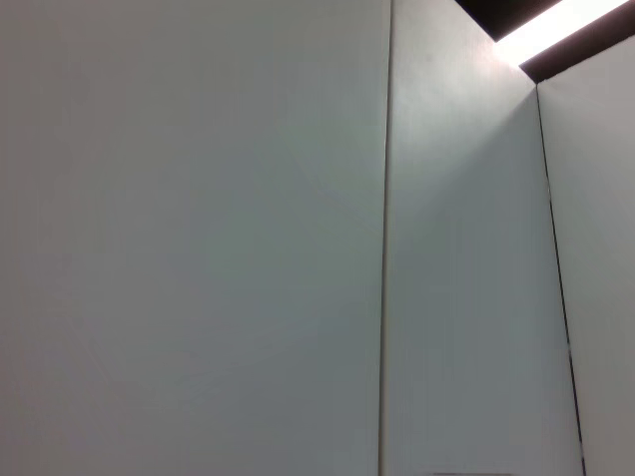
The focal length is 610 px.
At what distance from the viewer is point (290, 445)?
1.535 feet

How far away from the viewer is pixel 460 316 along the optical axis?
0.693m

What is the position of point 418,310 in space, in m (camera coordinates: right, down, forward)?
(0.106, 0.077, 0.639)

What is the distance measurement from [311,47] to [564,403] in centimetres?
55.8

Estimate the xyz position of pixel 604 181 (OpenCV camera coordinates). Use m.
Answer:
(0.431, -0.086, 0.928)

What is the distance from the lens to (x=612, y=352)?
0.820 metres

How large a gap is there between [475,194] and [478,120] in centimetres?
13.9

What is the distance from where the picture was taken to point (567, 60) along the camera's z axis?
115.84 inches

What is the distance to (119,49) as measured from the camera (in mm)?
464

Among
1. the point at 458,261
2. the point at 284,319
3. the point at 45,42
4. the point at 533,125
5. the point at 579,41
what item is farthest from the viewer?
the point at 579,41

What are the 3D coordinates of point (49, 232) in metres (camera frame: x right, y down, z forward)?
(-0.169, -0.004, 0.386)

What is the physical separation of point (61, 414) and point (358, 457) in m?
0.253

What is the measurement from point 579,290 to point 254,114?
585 millimetres

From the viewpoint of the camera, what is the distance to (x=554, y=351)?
2.744 feet

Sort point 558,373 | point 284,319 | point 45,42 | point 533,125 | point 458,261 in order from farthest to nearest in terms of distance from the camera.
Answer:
1. point 533,125
2. point 558,373
3. point 458,261
4. point 284,319
5. point 45,42

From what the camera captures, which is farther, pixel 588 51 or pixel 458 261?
pixel 588 51

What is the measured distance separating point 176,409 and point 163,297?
7.7 cm

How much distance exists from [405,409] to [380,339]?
0.069 metres

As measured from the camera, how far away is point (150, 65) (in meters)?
0.481

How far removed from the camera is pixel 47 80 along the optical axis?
16.31 inches

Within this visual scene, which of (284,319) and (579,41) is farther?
(579,41)

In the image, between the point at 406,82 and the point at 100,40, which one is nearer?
the point at 100,40

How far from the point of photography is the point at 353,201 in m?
0.618
